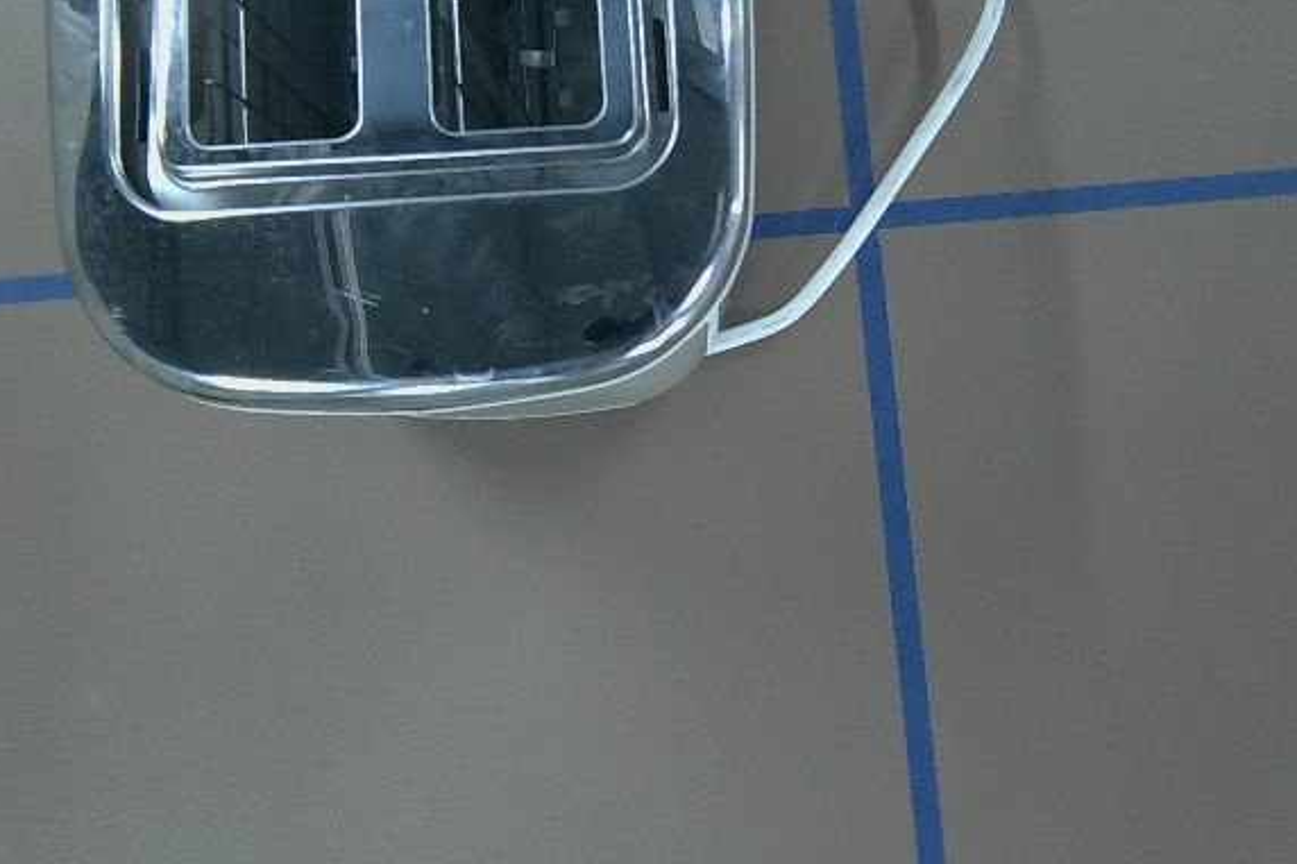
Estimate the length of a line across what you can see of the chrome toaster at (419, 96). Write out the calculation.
Actual span ≈ 15.1 cm
Edge pixels: (51, 96), (751, 96)
Span in the image = 751 − 51 = 700 px
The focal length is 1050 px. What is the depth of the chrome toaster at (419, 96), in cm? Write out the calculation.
Depth = focal length × actual span ÷ span in the image = 1050 × 15.1 ÷ 700 = 22.6 cm
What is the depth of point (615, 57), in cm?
22.6
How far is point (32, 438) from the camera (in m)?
0.403
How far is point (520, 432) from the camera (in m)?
0.401
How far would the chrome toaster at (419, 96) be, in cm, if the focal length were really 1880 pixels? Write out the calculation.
Depth = focal length × actual span ÷ span in the image = 1880 × 15.1 ÷ 700 = 40.6 cm
